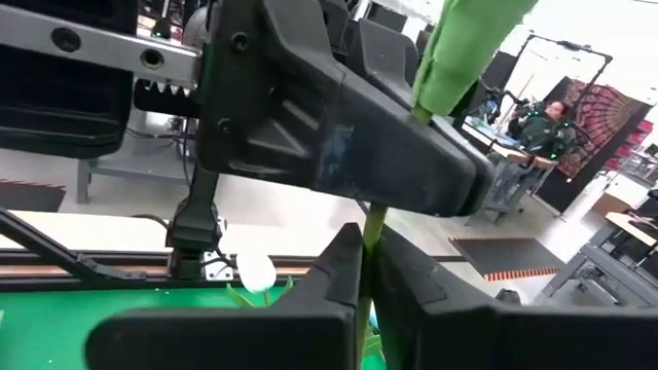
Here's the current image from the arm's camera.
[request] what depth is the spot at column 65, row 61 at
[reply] 0.3 feet
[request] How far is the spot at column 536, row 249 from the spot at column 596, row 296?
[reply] 2.1 feet
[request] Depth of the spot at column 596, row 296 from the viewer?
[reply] 9.6 feet
